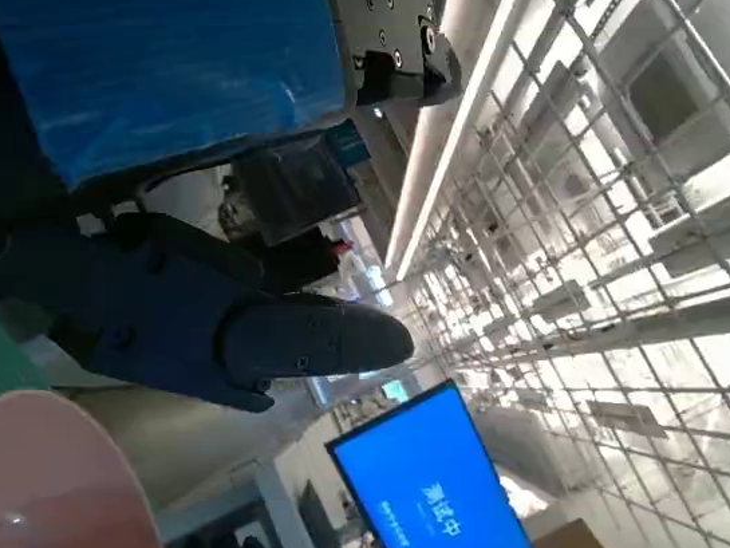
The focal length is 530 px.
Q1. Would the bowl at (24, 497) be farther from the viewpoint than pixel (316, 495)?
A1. no

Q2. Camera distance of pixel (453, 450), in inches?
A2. approx. 51.4 in

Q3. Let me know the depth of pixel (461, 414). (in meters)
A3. approx. 1.320 m

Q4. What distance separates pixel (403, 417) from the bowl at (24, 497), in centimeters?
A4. approx. 102.8 cm

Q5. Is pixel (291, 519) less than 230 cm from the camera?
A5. yes

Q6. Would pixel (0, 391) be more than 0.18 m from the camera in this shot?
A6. yes

